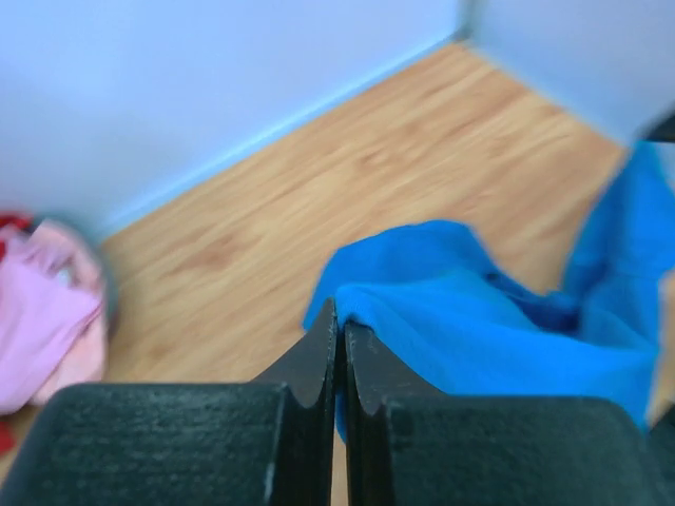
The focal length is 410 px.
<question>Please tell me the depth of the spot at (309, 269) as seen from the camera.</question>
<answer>62.8 cm</answer>
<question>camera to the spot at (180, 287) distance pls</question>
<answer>62.7 cm</answer>
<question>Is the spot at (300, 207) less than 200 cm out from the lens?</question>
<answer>Yep</answer>
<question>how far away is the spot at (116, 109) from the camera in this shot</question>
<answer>58.3 cm</answer>
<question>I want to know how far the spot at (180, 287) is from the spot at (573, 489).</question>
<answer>65.5 cm</answer>
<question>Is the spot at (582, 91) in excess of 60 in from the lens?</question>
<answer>Nope</answer>
